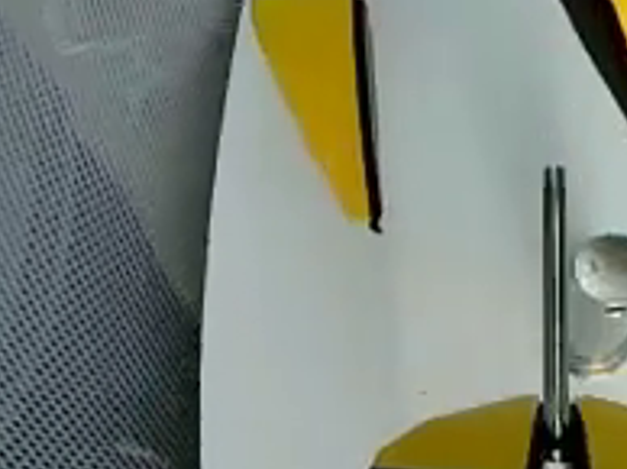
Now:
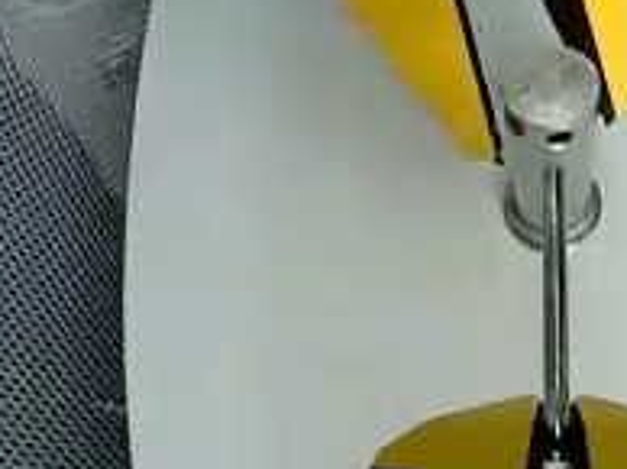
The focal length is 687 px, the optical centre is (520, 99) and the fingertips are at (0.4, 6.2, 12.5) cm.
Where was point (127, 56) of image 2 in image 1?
[193, 138]
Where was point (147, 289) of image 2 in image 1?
[226, 377]
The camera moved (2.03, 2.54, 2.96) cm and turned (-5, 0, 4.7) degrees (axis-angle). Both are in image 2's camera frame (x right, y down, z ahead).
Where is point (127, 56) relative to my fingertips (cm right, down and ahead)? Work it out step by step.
Same point in image 1: (193, 138)
Lens distortion: too large to triangulate
Depth by eye ≈ 25.8 cm
Right of the camera ≈ -16.8 cm
Down from the camera ≈ -1.8 cm
From the fingertips = (right, down, depth) - fingertips = (-16.8, -1.8, 25.8) - (0.4, 6.2, 12.5) = (-17.2, -8.0, 13.3) cm
Is that point where the fingertips would close? no
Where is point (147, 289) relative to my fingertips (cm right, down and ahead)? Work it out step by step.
Same point in image 1: (226, 377)
Lens distortion: too large to triangulate
Depth by eye ≈ 17.8 cm
Right of the camera ≈ -11.2 cm
Down from the camera ≈ 5.7 cm
From the fingertips = (right, down, depth) - fingertips = (-11.2, 5.7, 17.8) - (0.4, 6.2, 12.5) = (-11.6, -0.5, 5.3) cm
Is that point where the fingertips would close? no
